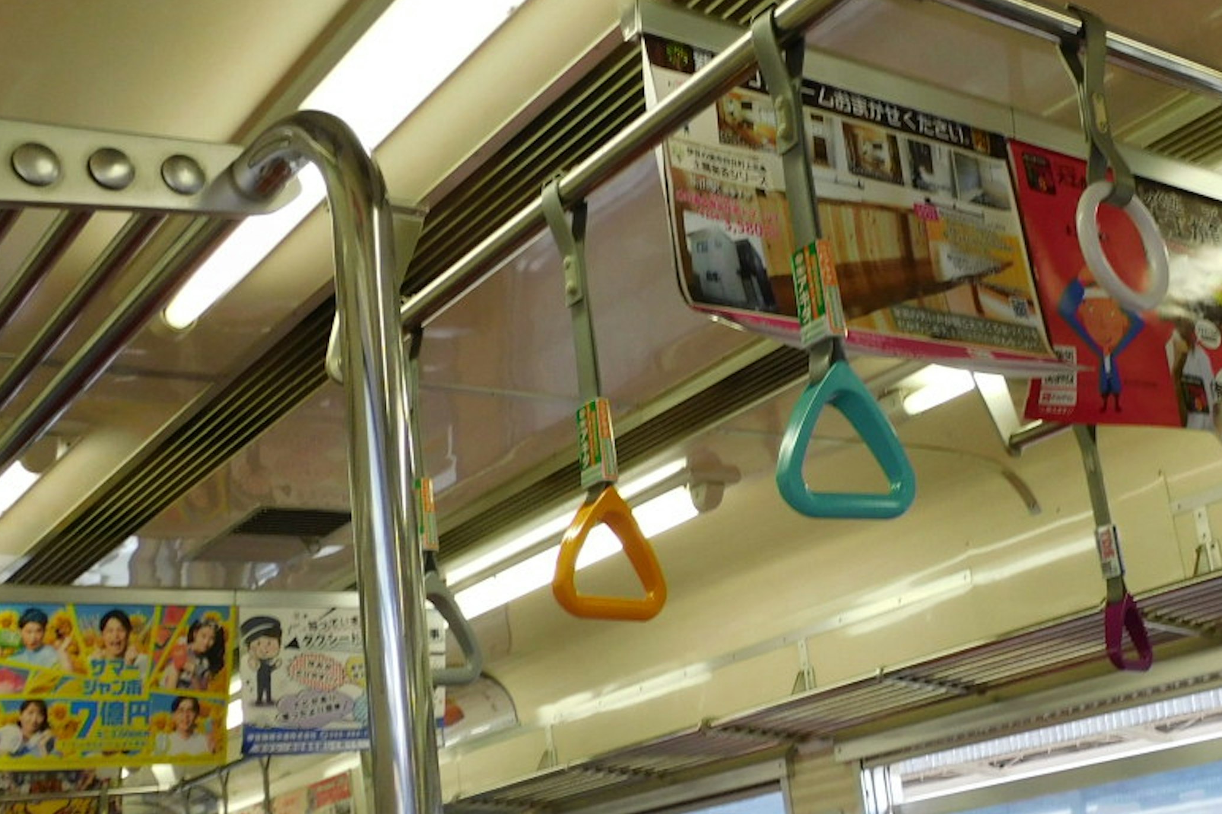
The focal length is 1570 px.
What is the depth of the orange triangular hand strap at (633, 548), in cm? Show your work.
Edges: (609, 484), (609, 620)
Physical span: about 16.3 cm
Span in pixels = 620 - 484 = 136 px
Depth = focal length * physical span / span in pixels = 1570 * 16.3 / 136 = 188.2 cm
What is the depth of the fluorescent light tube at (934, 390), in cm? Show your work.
Edges: (901, 407), (975, 374)
Physical span: about 24.8 cm
Span in pixels = sqrt((975 - 901)^2 + (407 - 374)^2) = 81 px
Depth = focal length * physical span / span in pixels = 1570 * 24.8 / 81 = 480.7 cm
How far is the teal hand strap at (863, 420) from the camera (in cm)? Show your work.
Edges: (843, 358), (843, 519)
Physical span: about 18.2 cm
Span in pixels = 519 - 358 = 161 px
Depth = focal length * physical span / span in pixels = 1570 * 18.2 / 161 = 177.5 cm
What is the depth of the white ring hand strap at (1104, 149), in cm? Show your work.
Edges: (1063, 38), (1143, 315)
Physical span: about 36.8 cm
Span in pixels = sqrt((1143 - 1063)^2 + (315 - 38)^2) = 288 px
Depth = focal length * physical span / span in pixels = 1570 * 36.8 / 288 = 200.6 cm
